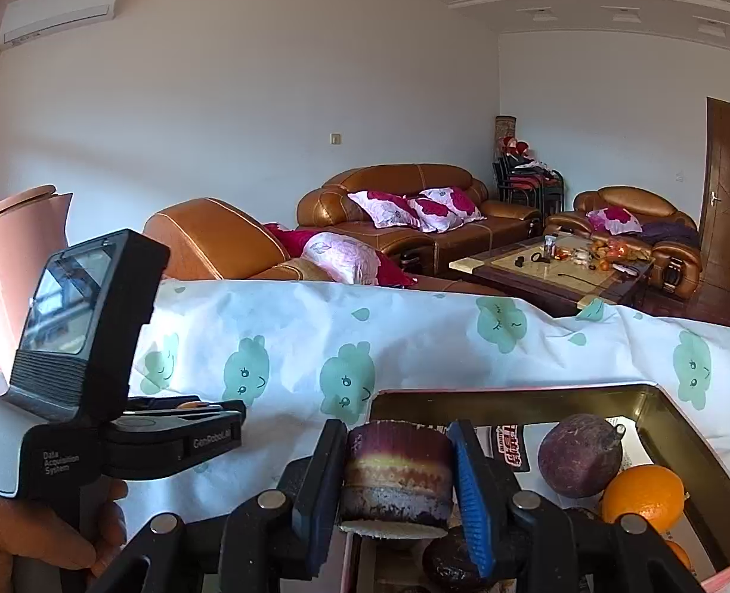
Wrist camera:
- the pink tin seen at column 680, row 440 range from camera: 15.1 cm
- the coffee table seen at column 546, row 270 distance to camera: 157.2 cm
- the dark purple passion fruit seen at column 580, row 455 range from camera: 15.2 cm
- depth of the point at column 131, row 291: 12.7 cm
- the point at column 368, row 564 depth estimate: 14.4 cm
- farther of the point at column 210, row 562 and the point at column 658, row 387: the point at column 658, row 387
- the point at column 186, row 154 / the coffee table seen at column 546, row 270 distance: 220.3 cm
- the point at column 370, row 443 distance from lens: 9.7 cm
